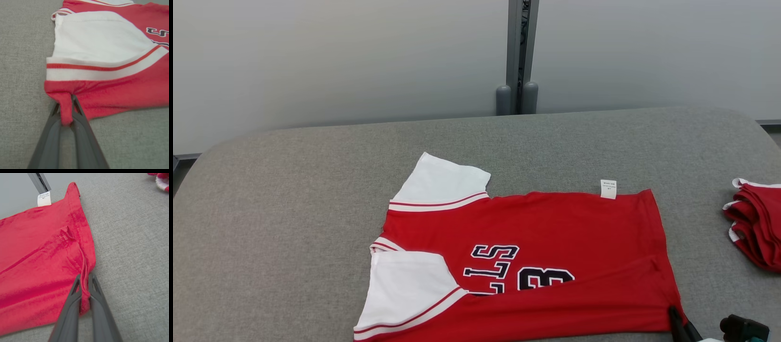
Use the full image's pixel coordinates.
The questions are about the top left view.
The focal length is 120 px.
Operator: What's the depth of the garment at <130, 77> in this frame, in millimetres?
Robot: ~126 millimetres
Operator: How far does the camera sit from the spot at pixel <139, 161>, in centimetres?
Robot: ~9.4 centimetres
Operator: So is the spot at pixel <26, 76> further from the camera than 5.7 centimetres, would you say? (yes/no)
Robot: yes
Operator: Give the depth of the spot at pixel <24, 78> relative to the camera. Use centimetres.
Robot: ~10.9 centimetres
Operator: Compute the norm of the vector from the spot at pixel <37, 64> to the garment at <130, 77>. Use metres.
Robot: ~0.099 metres
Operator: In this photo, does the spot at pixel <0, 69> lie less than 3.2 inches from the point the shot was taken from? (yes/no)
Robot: no
